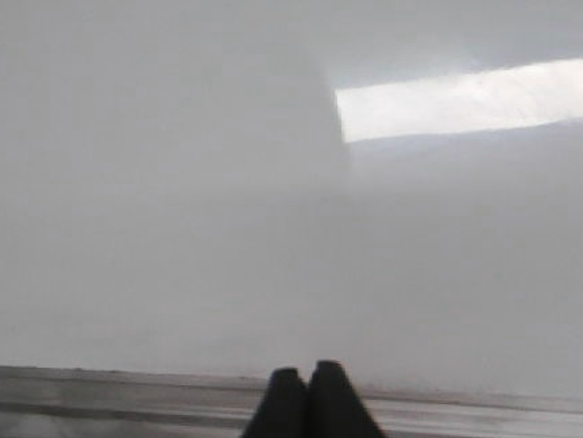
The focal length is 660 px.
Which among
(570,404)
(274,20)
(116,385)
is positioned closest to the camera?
(570,404)

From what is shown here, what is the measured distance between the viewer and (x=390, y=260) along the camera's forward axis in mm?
173

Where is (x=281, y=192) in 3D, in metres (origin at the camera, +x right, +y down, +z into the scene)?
(-0.003, -0.007, 0.184)

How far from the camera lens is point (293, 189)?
18.4 centimetres

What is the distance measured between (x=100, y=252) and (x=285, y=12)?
8.8cm

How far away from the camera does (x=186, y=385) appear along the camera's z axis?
16.7 centimetres

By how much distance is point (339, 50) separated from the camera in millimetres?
193

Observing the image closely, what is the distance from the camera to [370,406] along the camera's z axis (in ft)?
0.51

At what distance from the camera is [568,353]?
155 mm

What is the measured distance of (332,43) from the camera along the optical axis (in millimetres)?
193

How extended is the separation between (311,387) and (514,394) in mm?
69

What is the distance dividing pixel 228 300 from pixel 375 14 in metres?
0.09

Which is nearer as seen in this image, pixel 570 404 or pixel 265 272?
pixel 570 404

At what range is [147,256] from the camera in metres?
0.19

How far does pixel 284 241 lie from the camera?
0.18 metres

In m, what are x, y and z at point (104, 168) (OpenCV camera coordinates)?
(-0.055, -0.015, 0.197)

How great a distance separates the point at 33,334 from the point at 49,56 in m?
0.09

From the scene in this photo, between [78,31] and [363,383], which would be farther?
[78,31]

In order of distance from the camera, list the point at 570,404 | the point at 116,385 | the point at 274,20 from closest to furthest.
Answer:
1. the point at 570,404
2. the point at 116,385
3. the point at 274,20

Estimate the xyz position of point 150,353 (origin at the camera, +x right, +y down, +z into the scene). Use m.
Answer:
(-0.038, 0.036, 0.178)

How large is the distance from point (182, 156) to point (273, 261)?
4.2cm

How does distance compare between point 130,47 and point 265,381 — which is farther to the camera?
point 130,47
